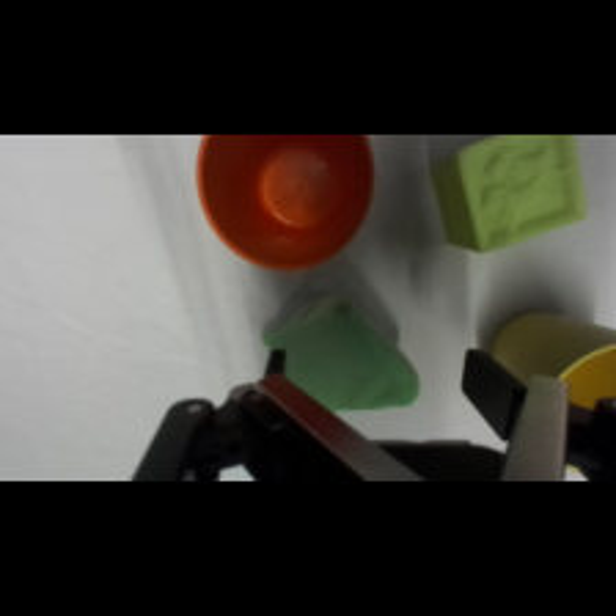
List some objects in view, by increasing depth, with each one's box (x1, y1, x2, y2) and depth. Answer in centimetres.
- lime green block: [432, 135, 586, 253], 17.4 cm
- yellow cup: [492, 314, 616, 410], 19.2 cm
- orange cup: [198, 135, 374, 270], 22.6 cm

